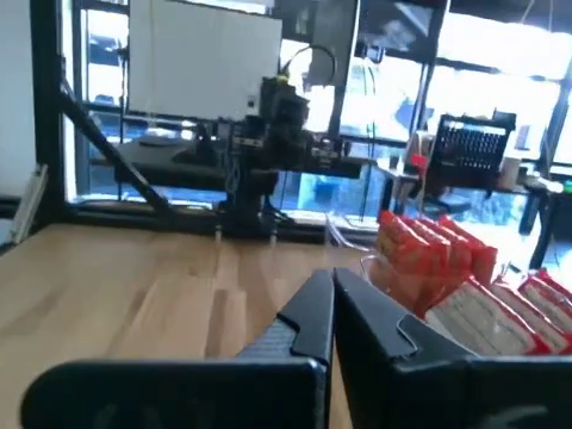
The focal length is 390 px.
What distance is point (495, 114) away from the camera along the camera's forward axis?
2.358m

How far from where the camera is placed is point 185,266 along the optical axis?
624 millimetres

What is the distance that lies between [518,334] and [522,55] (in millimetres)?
4356

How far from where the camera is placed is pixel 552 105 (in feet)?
12.740

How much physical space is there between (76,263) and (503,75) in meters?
4.329

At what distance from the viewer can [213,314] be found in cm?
49.8

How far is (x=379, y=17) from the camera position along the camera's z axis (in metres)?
3.658

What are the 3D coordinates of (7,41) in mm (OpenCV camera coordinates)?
(-1702, -1060, 2401)

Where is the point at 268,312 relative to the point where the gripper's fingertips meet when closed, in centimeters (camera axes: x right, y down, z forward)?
(-3.7, 11.2, 40.9)

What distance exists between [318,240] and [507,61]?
397.2cm

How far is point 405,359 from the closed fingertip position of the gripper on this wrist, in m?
0.052

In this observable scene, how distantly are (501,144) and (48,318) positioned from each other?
2.632 metres

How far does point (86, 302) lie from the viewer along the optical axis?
48.6 centimetres

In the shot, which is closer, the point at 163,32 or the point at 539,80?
the point at 163,32

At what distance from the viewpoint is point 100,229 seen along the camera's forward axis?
2.380 feet

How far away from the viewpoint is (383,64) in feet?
12.414

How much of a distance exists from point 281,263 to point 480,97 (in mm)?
3969

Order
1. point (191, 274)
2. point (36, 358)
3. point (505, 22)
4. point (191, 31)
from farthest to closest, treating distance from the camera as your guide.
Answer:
point (505, 22) → point (191, 31) → point (191, 274) → point (36, 358)

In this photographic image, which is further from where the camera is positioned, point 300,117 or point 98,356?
point 300,117

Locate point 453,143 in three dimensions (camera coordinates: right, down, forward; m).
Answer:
(1.059, -0.448, 2.404)

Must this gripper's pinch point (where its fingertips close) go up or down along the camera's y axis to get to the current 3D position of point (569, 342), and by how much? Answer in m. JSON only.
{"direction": "down", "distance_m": 0.098}

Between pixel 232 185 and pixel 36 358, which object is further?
pixel 232 185

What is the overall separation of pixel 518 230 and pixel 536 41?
1.917 metres

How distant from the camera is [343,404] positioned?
36.8 cm

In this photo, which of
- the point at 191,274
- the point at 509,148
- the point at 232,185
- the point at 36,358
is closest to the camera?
the point at 36,358

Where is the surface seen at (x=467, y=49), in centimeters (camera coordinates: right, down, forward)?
(178.8, -162.3, 372.4)

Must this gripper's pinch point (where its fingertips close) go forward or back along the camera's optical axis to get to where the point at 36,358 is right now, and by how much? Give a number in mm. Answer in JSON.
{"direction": "forward", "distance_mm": 272}
